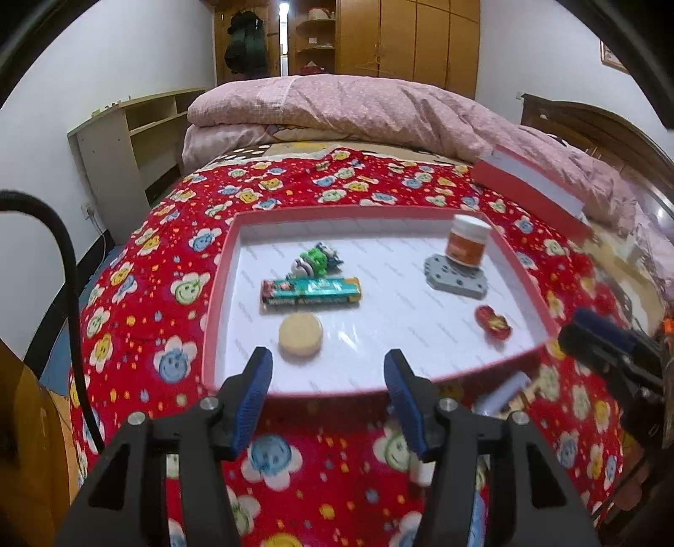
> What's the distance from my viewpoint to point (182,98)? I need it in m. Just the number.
1.190
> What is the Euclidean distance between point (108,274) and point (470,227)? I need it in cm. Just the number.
40.8
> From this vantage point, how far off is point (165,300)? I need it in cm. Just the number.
20.3
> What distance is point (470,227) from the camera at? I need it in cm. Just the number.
20.7
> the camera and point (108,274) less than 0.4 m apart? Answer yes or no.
Yes
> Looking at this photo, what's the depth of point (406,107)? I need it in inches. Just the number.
23.2
